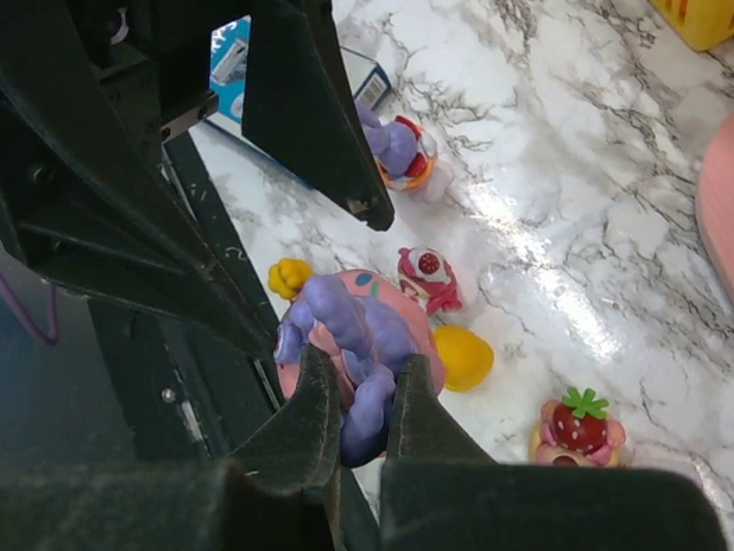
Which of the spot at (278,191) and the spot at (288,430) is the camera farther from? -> Looking at the spot at (278,191) and the spot at (288,430), the one further back is the spot at (278,191).
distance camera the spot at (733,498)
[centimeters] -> The distance from the camera to the spot at (733,498) is 29.5 cm.
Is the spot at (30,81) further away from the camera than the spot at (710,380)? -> No
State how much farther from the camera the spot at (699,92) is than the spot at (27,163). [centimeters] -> The spot at (699,92) is more remote from the camera than the spot at (27,163) by 22.0 cm.
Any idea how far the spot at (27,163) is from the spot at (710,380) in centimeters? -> Measured in 3D, the distance from the spot at (27,163) to the spot at (710,380) is 35.4 cm.
